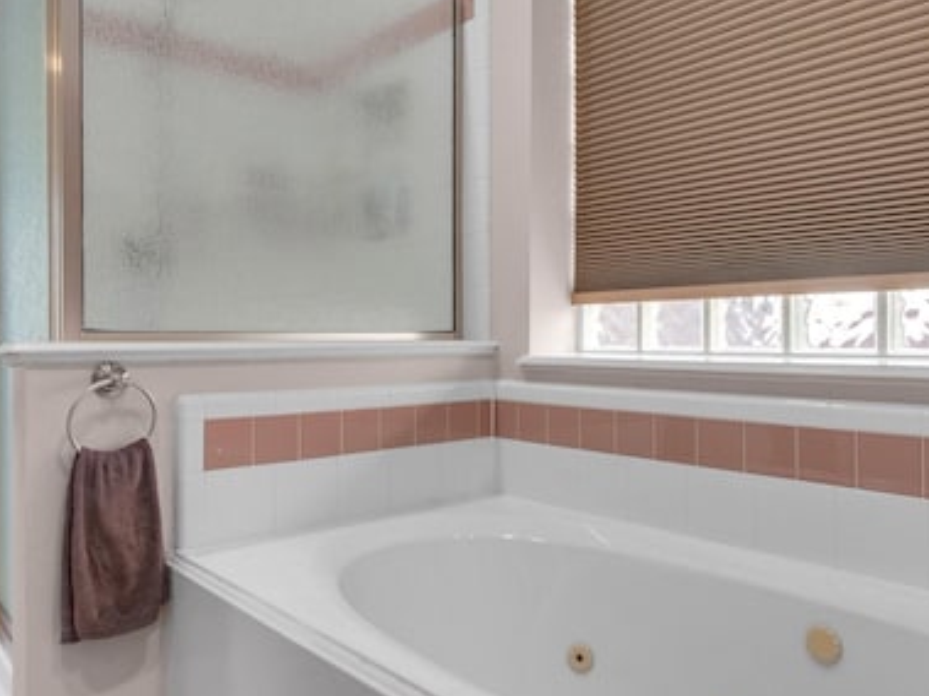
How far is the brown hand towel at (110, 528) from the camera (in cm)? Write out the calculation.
Opposite edges: (116, 447), (116, 637)
Actual size ≈ 33.9 cm
Size in the image = 637 - 447 = 190 px
Focal length ≈ 760 px
Distance from the camera = focal length * actual size / size in the image = 760 * 33.9 / 190 = 135.6 cm
